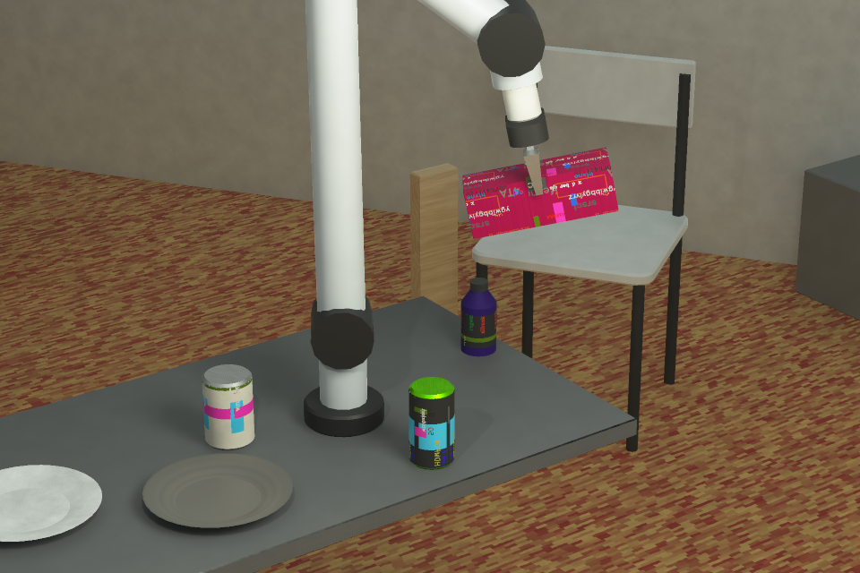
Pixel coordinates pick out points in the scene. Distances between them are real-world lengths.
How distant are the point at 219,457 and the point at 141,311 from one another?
101.44 inches

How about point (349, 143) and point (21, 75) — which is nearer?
point (349, 143)

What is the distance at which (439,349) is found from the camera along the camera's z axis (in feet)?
10.369

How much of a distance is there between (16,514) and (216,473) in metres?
0.289

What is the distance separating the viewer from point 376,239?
578.6 centimetres

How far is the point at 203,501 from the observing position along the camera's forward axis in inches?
106.27

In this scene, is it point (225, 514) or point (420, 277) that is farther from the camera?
point (420, 277)

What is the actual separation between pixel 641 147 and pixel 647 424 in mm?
1199

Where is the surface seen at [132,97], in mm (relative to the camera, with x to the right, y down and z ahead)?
(-956, -608, 6159)

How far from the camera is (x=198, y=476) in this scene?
2.759 m

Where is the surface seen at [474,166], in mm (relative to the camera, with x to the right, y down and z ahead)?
(135, -364, 5833)

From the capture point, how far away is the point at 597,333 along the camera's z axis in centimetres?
516.9

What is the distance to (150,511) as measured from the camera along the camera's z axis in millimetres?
2683

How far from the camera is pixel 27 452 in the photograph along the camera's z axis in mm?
2841

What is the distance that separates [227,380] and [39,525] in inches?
13.86

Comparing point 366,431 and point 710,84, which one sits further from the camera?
point 710,84

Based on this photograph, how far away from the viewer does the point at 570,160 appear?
9.153ft

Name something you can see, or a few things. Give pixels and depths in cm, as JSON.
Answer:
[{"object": "bottle", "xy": [478, 320], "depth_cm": 310.9}, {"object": "can", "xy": [227, 406], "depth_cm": 281.2}]
